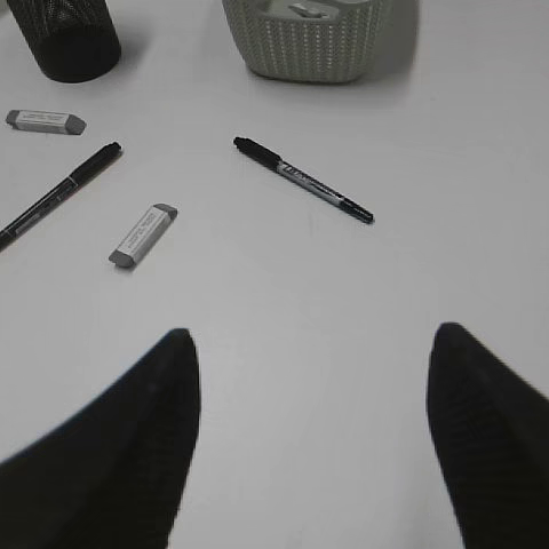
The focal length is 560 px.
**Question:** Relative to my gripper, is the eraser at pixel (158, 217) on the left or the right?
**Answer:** Left for the eraser at pixel (158, 217).

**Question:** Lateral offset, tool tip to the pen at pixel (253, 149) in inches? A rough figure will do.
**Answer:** Looks like 2in left.

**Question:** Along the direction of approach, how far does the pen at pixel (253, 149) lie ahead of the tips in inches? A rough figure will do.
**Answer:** About 14in.

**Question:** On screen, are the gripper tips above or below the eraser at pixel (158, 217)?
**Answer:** The gripper tips appear below the eraser at pixel (158, 217) in the photo.

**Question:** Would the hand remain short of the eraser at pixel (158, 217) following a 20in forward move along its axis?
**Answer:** No.

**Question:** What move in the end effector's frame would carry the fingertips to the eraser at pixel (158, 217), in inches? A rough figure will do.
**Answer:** Shift 4in left, 3in down and 12in forward.

